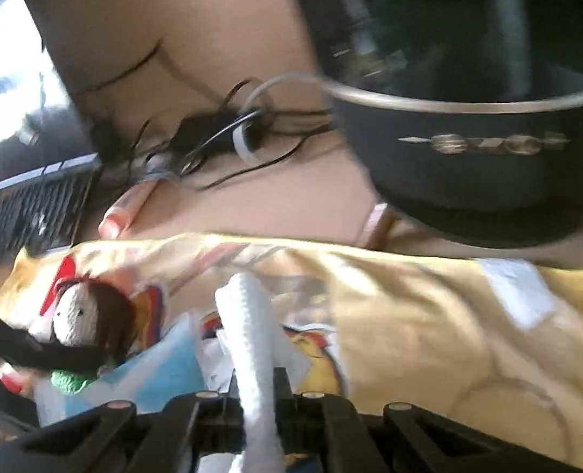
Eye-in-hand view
The camera depth at the spot at pixel x=198, y=195 is 45.1 centimeters.
The camera depth at the spot at pixel x=289, y=197 is 39.1 centimeters.
The camera depth at the spot at pixel x=158, y=219 is 44.4 centimeters.
The camera depth at the spot at pixel x=217, y=267 is 35.0 centimeters.
